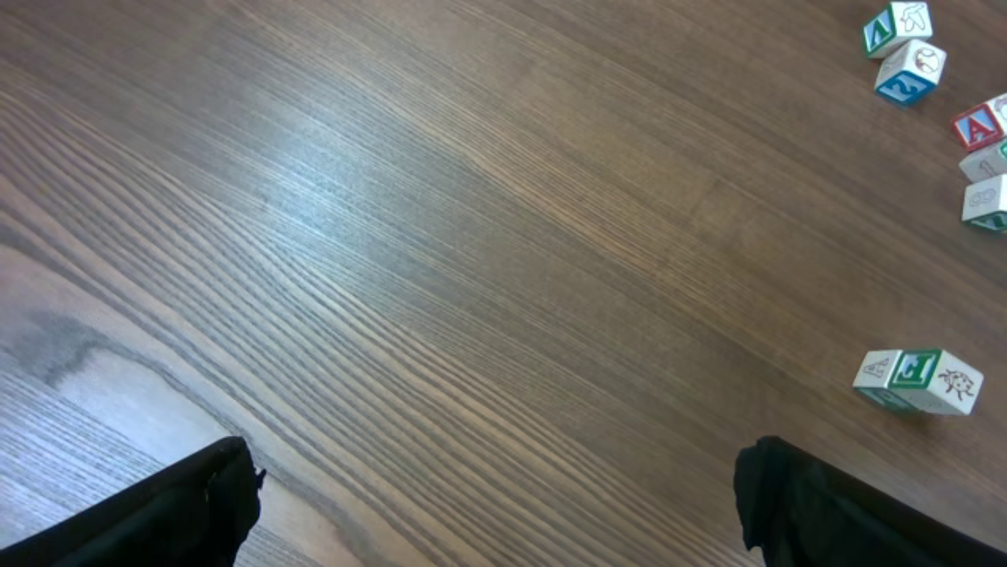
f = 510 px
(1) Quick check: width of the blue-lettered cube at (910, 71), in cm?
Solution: 4.0 cm
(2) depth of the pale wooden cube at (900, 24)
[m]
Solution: 0.395 m
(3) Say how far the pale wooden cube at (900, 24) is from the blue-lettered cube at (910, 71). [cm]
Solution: 4.0 cm
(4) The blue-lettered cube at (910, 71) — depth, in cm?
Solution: 38.9 cm
